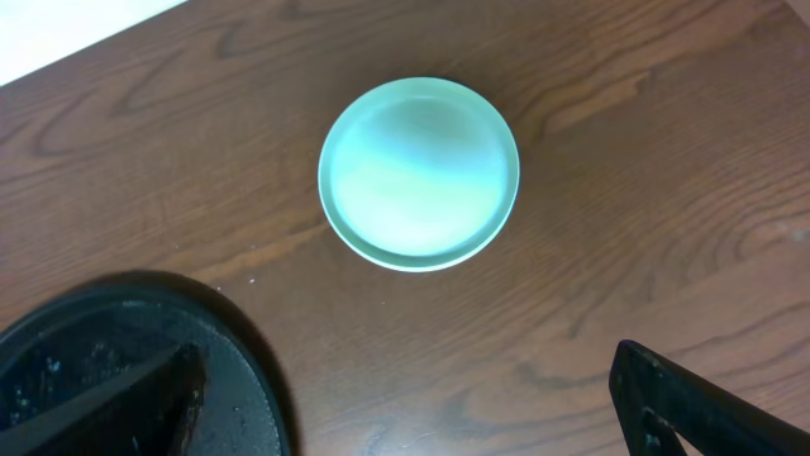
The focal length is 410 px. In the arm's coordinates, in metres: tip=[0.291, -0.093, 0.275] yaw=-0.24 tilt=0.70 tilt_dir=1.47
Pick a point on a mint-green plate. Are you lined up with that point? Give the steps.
Mint-green plate: pixel (420, 165)
Going straight down, the gripper lands at: (439, 349)
Offset right in the image ~ -0.014 m
Offset up in the image ~ 0.172 m
Image right, in the arm's axes = (cos(yaw), sin(yaw)) = (cos(-0.24), sin(-0.24)) = (0.971, -0.238)
Image up, in the arm's axes = (-sin(yaw), cos(yaw)) = (0.238, 0.971)
Move = offset right * image right + offset up * image up = -0.014 * (0.971, -0.238) + 0.172 * (0.238, 0.971) = (0.027, 0.170) m
Target = tip + move = (0.291, -0.093) + (0.027, 0.170) = (0.318, 0.077) m
Distance to move = sqrt(0.027**2 + 0.170**2) = 0.172 m
Lined up (within 0.02 m)? 0.172 >= 0.02, so no
